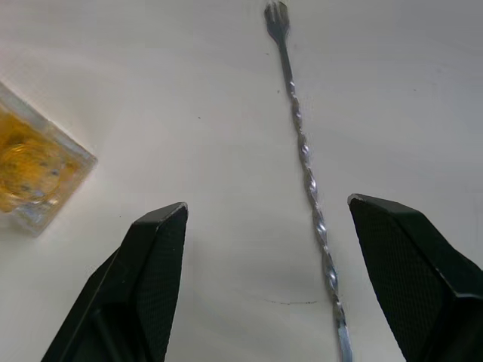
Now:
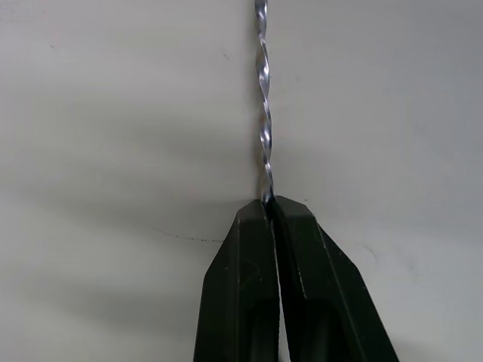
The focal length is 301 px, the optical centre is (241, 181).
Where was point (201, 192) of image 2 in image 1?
[252, 261]
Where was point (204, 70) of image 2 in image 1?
[258, 176]
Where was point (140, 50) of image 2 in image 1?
[215, 161]
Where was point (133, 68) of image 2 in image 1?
[209, 172]
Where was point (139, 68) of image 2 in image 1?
[213, 172]
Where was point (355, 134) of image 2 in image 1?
hidden
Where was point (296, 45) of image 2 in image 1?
[319, 164]
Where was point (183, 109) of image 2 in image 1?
[241, 201]
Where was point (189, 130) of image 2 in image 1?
[245, 216]
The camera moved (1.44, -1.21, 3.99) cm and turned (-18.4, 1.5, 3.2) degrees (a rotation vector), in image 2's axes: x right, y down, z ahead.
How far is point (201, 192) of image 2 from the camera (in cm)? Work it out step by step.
Match in image 1: (252, 261)
Lens distortion: small
Corrected for the turn = (252, 261) rotated by (18.4, -1.5, -3.2) degrees = (245, 162)
Shift in x = 245 − 201 = 44 px
Pixels from centre = 245 − 241 = 4 px
Depth = (focal length × move right − pixels from centre × move ahead) / shift = (301 × 1.44 − 4 × 3.99) / 44 = (433.44 − 15.96) / 44 = 417.48 / 44 = 9.5 cm
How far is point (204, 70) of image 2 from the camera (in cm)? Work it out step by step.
Match in image 1: (258, 176)
Lens distortion: small
Corrected for the turn = (258, 176) rotated by (18.4, -1.5, -3.2) degrees = (248, 75)
Shift in x = 248 − 204 = 44 px
Pixels from centre = 248 − 241 = 7 px
Depth = (focal length × move right − pixels from centre × move ahead) / shift = (301 × 1.44 − 7 × 3.99) / 44 = (433.44 − 27.93) / 44 = 405.51 / 44 = 9.2 cm
